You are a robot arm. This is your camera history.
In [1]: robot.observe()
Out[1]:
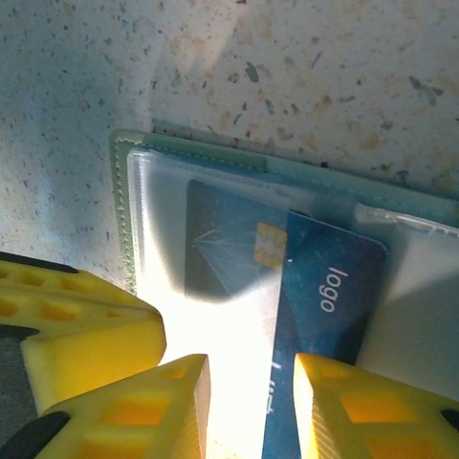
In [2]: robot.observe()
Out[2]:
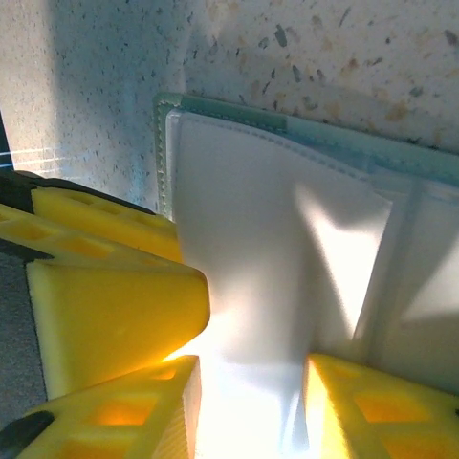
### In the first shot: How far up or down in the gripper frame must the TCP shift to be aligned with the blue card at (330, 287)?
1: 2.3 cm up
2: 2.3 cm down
1: 2.3 cm up

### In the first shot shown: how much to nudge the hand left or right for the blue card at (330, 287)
1.8 cm right.

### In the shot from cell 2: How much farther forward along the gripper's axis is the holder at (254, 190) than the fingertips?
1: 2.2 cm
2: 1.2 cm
1: 2.2 cm

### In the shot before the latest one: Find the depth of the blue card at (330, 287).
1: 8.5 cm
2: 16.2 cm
1: 8.5 cm

